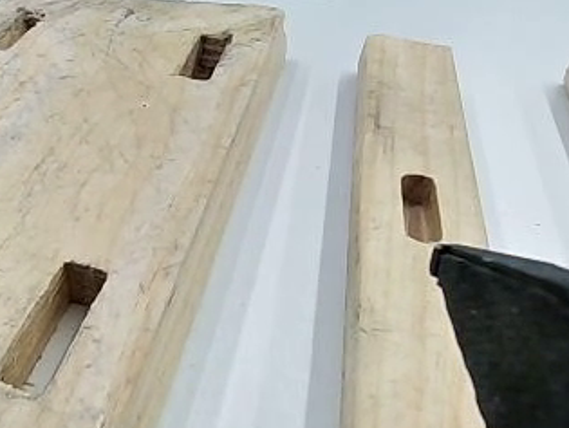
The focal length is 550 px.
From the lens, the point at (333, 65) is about 0.271 m away.
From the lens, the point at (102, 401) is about 0.114 m away.
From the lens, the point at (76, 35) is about 0.229 m away.
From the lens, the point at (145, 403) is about 0.128 m away.
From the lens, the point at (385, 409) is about 0.124 m away.
